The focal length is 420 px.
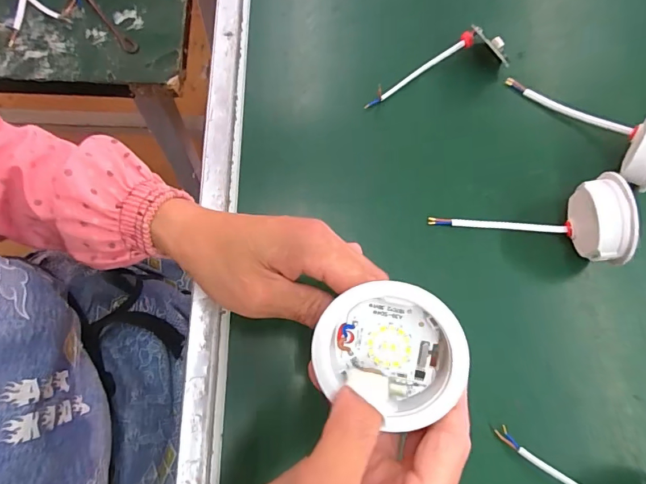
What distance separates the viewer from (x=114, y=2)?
1.458 ft

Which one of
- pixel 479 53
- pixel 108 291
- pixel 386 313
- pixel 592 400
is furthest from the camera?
pixel 479 53

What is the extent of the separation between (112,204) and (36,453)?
14.4 centimetres

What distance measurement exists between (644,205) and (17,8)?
0.701 meters

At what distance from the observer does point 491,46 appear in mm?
401

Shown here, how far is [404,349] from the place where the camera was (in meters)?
0.223

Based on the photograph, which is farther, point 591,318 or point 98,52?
point 98,52

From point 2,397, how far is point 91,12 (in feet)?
1.305

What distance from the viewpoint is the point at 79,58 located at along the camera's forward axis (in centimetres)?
42.1

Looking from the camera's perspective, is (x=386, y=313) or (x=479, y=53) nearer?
(x=386, y=313)

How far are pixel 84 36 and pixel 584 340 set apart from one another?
1.806 ft

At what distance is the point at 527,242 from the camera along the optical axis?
37.8 cm

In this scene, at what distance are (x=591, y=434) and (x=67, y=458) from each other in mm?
370

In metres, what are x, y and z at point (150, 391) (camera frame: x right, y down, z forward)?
(-0.153, 0.132, 0.359)

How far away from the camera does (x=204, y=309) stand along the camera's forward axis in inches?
13.04

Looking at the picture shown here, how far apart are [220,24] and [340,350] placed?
338mm

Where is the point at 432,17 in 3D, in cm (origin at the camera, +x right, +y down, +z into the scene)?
(10.6, -22.0, 42.8)

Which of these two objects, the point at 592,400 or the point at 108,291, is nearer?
the point at 592,400

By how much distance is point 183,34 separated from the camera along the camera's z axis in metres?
0.445

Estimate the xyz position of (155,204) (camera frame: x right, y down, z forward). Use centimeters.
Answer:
(-10.3, -2.3, 25.4)

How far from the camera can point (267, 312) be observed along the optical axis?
0.238 meters

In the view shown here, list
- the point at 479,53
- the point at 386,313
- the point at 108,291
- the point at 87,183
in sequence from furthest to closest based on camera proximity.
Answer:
the point at 479,53, the point at 108,291, the point at 87,183, the point at 386,313

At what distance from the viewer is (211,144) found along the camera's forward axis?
0.374m
